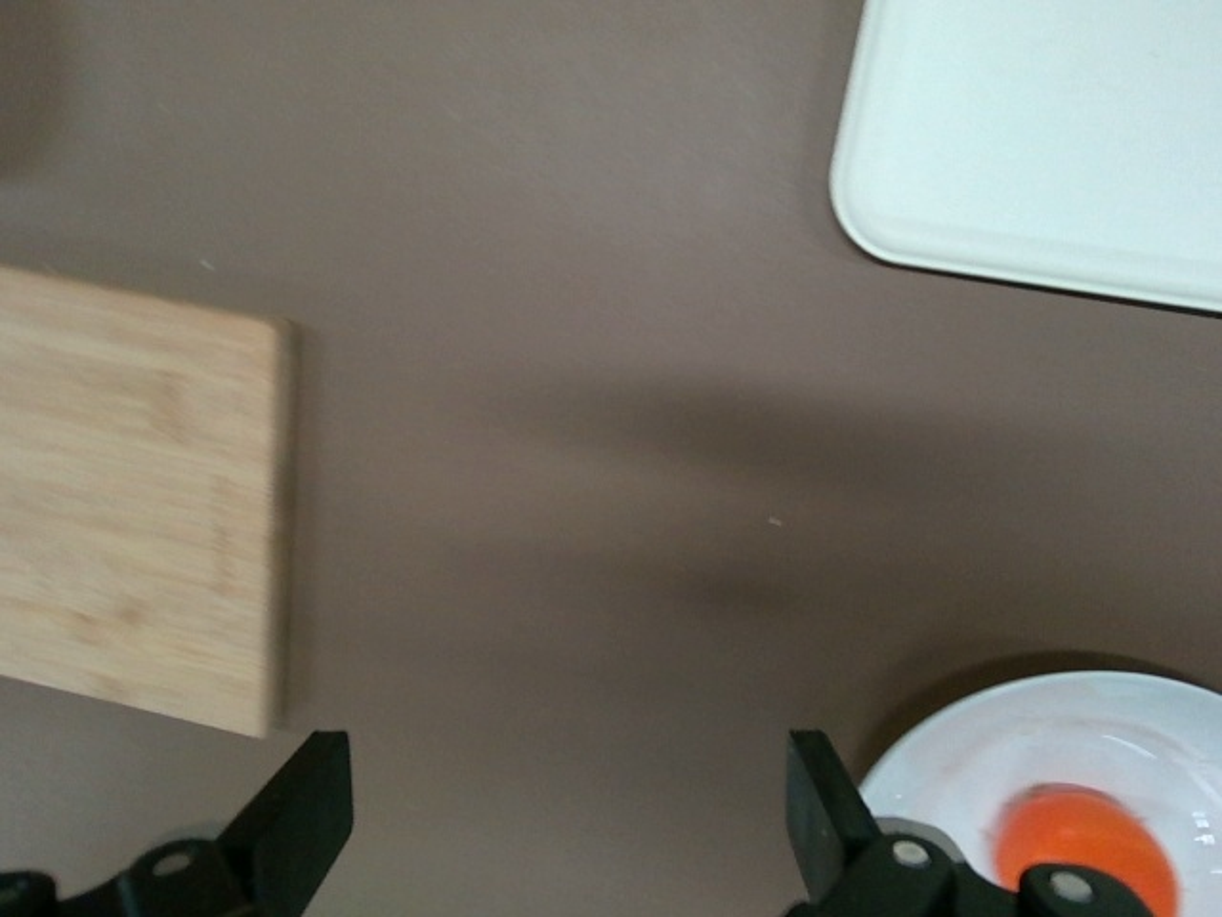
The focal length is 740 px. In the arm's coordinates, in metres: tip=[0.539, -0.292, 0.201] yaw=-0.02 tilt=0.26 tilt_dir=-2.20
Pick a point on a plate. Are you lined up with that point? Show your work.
Plate: pixel (1131, 736)
Going straight down, the gripper lands at: (659, 468)
Error right in the image ≈ 0.230 m
Error up in the image ≈ -0.124 m
Image right, in the arm's axes = (cos(yaw), sin(yaw)) = (cos(-0.02), sin(-0.02)) = (1.000, -0.020)
Image up, in the arm's axes = (-sin(yaw), cos(yaw)) = (0.020, 1.000)
Move = error right × image right + error up × image up = 0.230 × (1.000, -0.020) + (-0.124) × (0.020, 1.000) = (0.228, -0.129) m
New position = tip + move = (0.539, -0.292) + (0.228, -0.129) = (0.767, -0.421) m
Distance to move = √(0.228² + (-0.129)²) = 0.262 m
Lined up (within 0.02 m)? 0.262 ≥ 0.02, so no
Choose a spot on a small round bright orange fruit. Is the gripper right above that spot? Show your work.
Small round bright orange fruit: pixel (1079, 826)
Going straight down, the gripper lands at: (659, 468)
Error right in the image ≈ 0.207 m
Error up in the image ≈ -0.168 m
Image right, in the arm's axes = (cos(yaw), sin(yaw)) = (cos(-0.02), sin(-0.02)) = (1.000, -0.020)
Image up, in the arm's axes = (-sin(yaw), cos(yaw)) = (0.020, 1.000)
Move = error right × image right + error up × image up = 0.207 × (1.000, -0.020) + (-0.168) × (0.020, 1.000) = (0.204, -0.172) m
New position = tip + move = (0.539, -0.292) + (0.204, -0.172) = (0.743, -0.464) m
Distance to move = √(0.204² + (-0.172)²) = 0.267 m
Lined up (within 0.02 m)? 0.267 ≥ 0.02, so no
